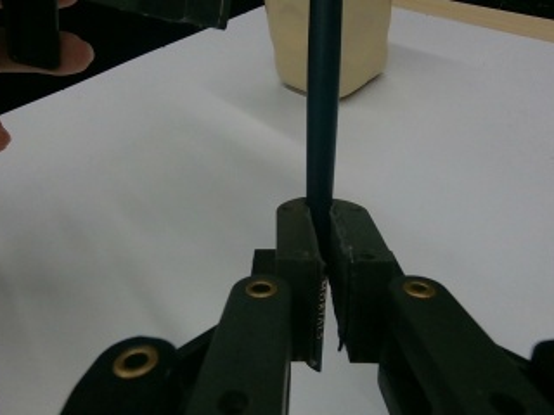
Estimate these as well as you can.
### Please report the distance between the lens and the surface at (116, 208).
approximately 267 mm

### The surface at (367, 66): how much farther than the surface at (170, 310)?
approximately 110 mm

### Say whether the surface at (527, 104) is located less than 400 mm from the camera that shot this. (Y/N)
Y

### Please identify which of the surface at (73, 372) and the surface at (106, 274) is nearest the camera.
the surface at (73, 372)

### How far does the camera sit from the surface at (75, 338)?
approximately 200 mm

